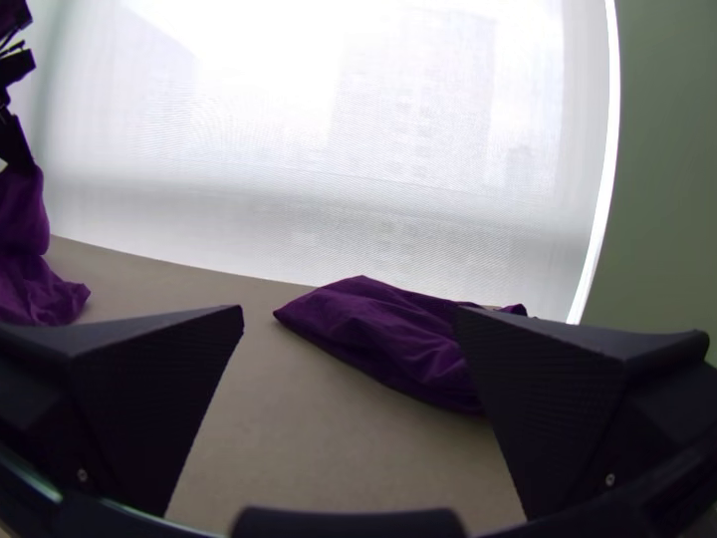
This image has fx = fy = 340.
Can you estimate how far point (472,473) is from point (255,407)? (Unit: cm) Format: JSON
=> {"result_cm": 18.8}
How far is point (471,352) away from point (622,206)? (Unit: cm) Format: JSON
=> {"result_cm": 75.6}
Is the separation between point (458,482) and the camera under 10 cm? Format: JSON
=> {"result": false}
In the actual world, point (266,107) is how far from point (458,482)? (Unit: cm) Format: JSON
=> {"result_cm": 63.0}
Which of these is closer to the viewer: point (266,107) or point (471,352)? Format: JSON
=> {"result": "point (471,352)"}
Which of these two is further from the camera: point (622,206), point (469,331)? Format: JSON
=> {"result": "point (622,206)"}
